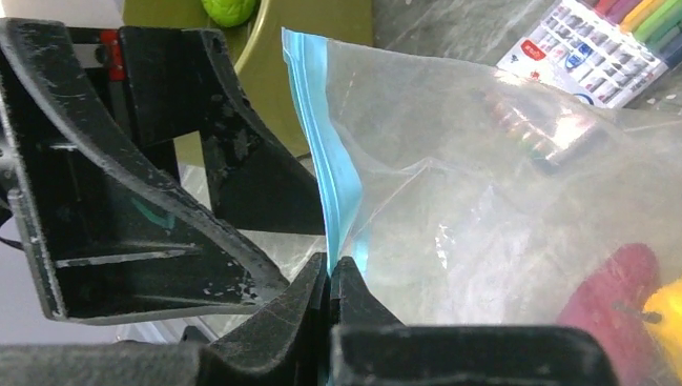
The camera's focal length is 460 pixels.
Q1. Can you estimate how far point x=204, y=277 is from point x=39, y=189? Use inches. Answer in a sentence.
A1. Measured point to point, point x=39, y=189 and point x=204, y=277 are 2.3 inches apart.

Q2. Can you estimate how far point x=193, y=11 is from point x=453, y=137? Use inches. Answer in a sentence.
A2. Measured point to point, point x=453, y=137 and point x=193, y=11 are 16.6 inches apart.

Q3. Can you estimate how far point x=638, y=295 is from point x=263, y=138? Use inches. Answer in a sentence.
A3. Measured point to point, point x=263, y=138 and point x=638, y=295 are 9.7 inches apart.

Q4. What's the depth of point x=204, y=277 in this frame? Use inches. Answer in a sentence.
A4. Along the camera's viewing axis, point x=204, y=277 is 6.3 inches out.

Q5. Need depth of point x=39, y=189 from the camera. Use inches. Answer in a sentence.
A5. The range from the camera to point x=39, y=189 is 5.8 inches.

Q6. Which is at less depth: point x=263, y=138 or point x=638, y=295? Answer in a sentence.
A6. In the comparison between point x=263, y=138 and point x=638, y=295, the closer to the camera is point x=263, y=138.

